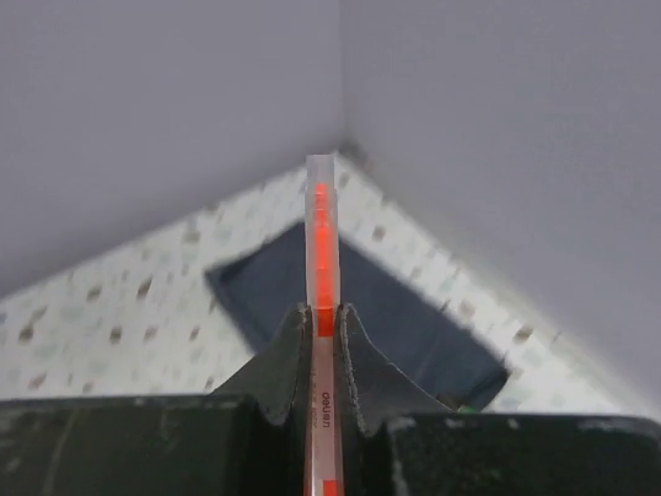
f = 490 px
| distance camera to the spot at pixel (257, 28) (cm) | 59 |
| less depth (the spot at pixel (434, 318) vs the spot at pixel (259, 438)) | spot at pixel (259, 438) |
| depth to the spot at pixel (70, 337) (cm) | 53 |
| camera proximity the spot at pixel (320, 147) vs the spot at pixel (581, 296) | spot at pixel (581, 296) |
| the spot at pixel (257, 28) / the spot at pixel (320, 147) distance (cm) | 21 |
